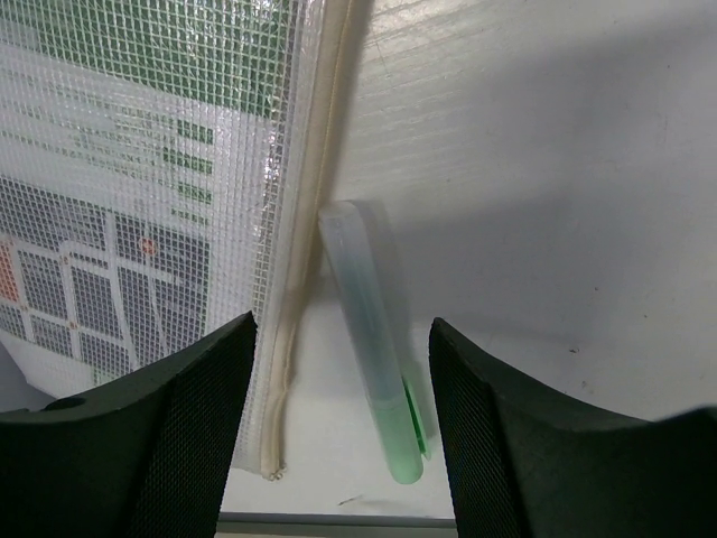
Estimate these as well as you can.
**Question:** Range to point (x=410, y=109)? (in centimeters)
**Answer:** That's 13.7 cm.

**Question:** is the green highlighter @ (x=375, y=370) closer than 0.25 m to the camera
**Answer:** yes

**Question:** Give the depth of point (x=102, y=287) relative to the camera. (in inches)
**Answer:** The camera is 7.6 in from point (x=102, y=287).

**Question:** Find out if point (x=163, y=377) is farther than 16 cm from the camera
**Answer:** no

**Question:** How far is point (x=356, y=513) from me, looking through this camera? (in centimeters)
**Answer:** Roughly 22.6 cm.

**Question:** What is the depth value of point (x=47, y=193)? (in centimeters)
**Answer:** 17.4 cm or so.

